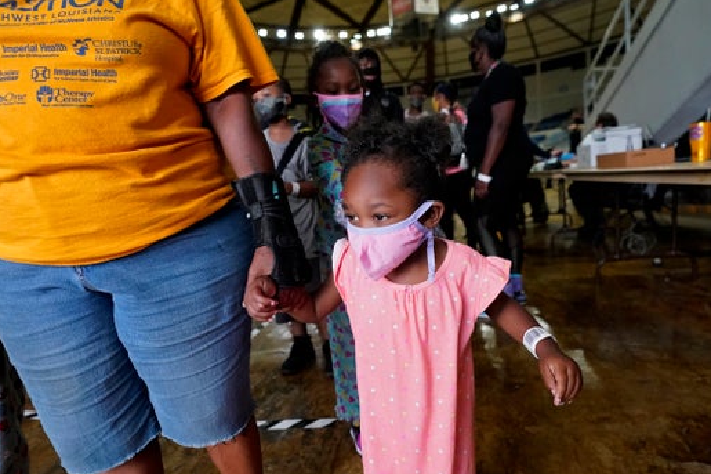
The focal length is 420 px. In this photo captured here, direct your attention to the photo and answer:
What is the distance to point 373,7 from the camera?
12.6 meters

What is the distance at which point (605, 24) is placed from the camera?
43.8 ft

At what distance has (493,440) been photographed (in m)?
1.62

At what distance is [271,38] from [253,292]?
14012 mm

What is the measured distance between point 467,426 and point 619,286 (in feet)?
9.91

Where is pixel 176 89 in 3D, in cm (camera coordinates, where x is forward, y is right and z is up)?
(90, -38, 32)

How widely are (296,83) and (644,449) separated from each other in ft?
53.4

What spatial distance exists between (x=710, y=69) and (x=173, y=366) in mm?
4754

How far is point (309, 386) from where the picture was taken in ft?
7.46

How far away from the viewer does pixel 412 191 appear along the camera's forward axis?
935mm

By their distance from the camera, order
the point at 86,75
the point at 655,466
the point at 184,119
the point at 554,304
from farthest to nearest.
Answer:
the point at 554,304 → the point at 655,466 → the point at 184,119 → the point at 86,75

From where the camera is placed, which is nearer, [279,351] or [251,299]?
[251,299]

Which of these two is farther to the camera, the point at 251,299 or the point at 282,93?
the point at 282,93

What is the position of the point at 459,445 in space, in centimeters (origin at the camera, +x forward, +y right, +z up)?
(92, 23, -47)

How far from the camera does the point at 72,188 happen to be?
810 mm

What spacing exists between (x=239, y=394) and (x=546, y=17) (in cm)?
1545

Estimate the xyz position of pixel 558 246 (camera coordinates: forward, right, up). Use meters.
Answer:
(5.00, 2.46, -0.12)

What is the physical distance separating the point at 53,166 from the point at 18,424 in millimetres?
1070

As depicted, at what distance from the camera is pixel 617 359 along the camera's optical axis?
84.2 inches

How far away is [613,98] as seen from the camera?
572 cm

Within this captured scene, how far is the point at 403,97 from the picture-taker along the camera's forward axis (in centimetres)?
1783

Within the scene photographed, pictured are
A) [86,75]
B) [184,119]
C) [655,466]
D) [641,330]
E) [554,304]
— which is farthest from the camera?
[554,304]

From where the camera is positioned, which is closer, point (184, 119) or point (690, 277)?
point (184, 119)
